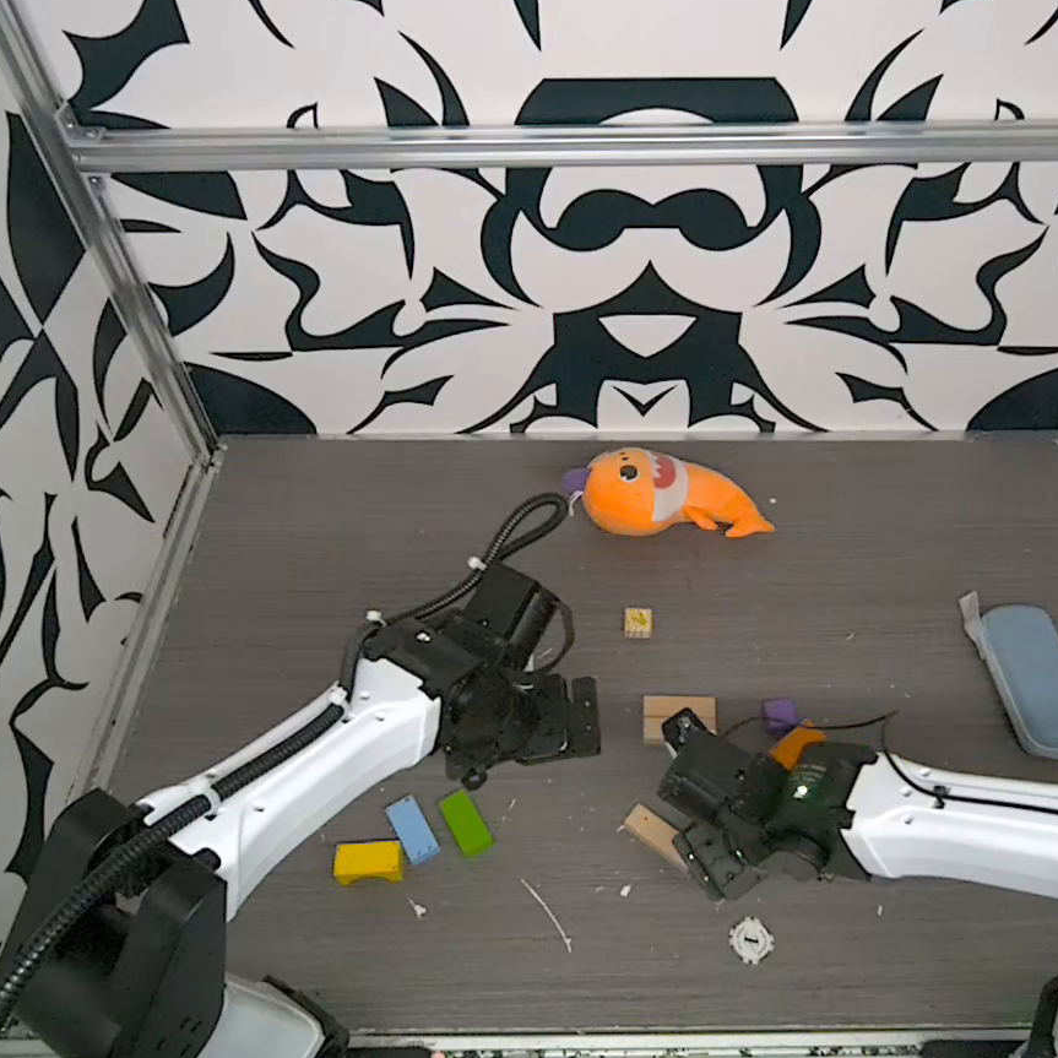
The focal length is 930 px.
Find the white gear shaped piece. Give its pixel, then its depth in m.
(750, 938), 0.833 m
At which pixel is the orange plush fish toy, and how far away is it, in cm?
(622, 492), 107.3 cm
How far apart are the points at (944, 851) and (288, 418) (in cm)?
100.5
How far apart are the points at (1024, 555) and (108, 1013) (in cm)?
103.5
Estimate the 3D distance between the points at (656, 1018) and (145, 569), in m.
0.81
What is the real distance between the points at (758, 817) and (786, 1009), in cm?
26.6
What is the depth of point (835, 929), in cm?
84.2
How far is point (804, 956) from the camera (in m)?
0.82
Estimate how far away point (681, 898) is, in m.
0.86
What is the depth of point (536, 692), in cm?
77.5
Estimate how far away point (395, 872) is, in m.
0.85
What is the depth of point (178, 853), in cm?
44.5
